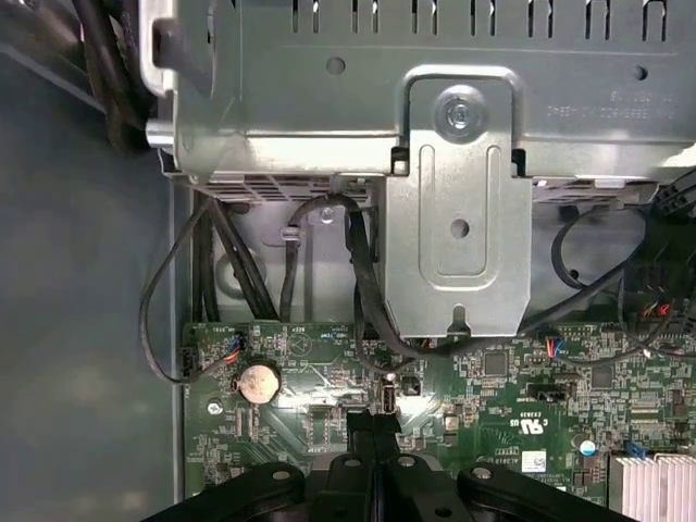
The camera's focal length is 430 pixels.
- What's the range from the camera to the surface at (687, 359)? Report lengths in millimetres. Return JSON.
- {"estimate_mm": 231}
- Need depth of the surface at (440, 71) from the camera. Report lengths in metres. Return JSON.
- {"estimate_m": 0.14}
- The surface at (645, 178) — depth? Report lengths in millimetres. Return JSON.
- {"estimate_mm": 148}
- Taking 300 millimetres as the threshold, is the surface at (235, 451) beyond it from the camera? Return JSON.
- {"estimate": false}
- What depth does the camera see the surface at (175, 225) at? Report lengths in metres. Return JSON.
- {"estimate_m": 0.22}
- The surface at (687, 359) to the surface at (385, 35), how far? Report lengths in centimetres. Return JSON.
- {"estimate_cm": 23}
